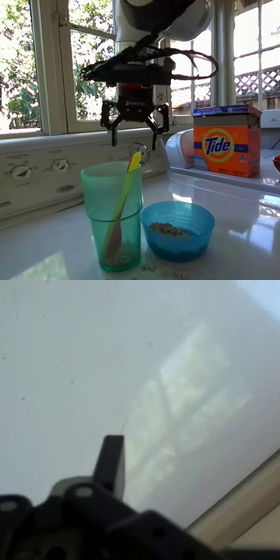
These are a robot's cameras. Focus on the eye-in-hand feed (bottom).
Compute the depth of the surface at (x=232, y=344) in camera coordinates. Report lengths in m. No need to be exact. 0.29 m
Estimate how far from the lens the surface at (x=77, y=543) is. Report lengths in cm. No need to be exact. 12 cm
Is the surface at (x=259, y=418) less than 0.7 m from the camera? yes
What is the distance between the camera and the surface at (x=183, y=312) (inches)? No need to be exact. 11 in
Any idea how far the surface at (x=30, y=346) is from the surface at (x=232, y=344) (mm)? 137 mm
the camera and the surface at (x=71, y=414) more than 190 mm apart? yes
